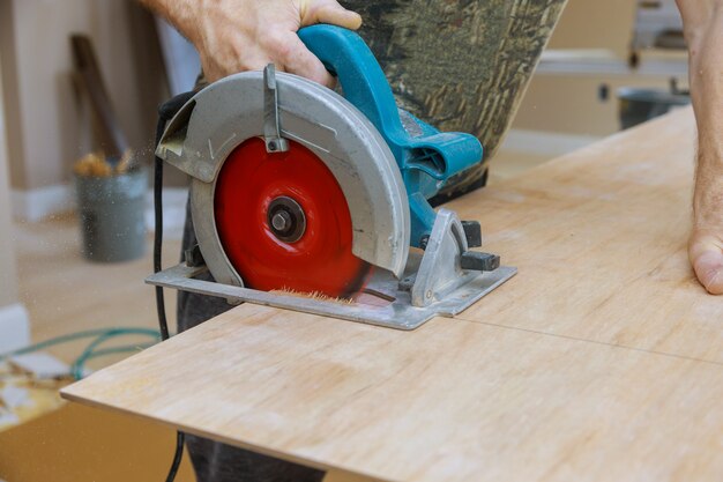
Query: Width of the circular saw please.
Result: 18.9 cm
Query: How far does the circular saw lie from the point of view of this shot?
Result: 96.4 cm
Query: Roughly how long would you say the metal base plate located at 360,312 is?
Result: 27.1 cm
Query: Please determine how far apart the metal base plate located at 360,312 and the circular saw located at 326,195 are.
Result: 9.0 cm
